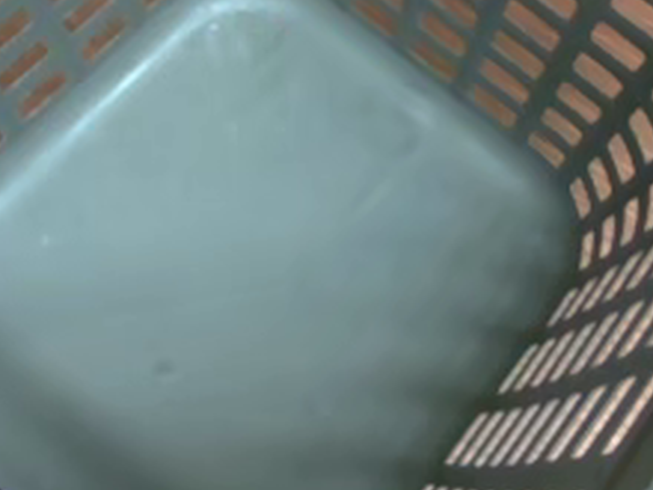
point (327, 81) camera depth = 47.0cm
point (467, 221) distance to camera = 45.1cm
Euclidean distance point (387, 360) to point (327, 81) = 13.8cm
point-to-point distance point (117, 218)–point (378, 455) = 15.7cm
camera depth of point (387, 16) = 45.2cm
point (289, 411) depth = 43.1cm
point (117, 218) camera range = 45.2cm
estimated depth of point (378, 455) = 42.5cm
